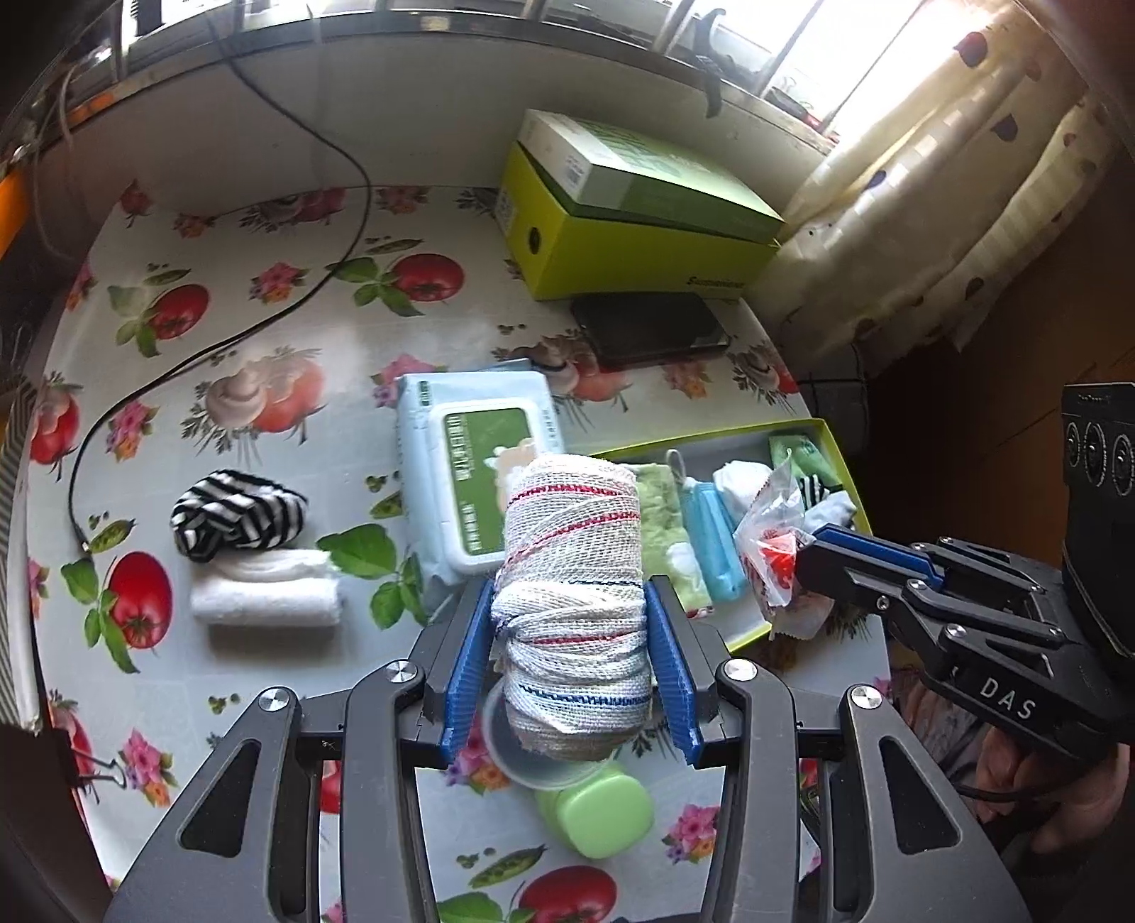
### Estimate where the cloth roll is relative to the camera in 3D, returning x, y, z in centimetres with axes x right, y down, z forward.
(0.2, 2.9, 9.7)

